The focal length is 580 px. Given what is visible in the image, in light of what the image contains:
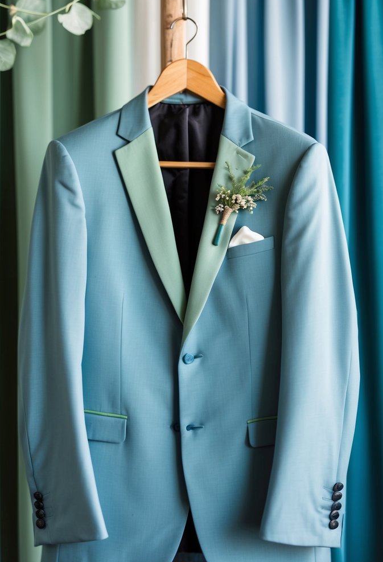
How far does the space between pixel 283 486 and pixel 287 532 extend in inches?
3.8

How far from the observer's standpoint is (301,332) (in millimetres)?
1241

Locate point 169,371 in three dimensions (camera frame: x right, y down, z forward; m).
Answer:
(-0.05, 0.21, 1.33)

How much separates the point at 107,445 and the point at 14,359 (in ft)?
2.20

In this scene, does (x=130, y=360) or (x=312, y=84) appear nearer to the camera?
(x=130, y=360)

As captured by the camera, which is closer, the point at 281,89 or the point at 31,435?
the point at 31,435

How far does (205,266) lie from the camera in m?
1.28

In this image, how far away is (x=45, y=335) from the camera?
51.6 inches

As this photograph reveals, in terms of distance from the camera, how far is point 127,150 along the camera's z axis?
134cm

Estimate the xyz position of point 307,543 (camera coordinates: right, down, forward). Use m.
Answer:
(0.25, 0.56, 1.26)

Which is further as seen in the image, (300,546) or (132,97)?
(132,97)

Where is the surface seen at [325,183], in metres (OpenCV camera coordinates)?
(0.31, -0.22, 1.31)

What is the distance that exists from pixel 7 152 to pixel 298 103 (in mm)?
950

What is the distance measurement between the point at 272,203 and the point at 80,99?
2.78 ft

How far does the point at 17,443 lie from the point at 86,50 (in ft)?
4.21

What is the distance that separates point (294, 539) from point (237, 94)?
4.19 feet

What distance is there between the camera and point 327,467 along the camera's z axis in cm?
129

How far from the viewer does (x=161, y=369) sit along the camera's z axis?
133cm

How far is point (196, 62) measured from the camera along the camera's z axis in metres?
1.39

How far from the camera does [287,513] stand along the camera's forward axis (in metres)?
1.24

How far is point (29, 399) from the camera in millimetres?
1308
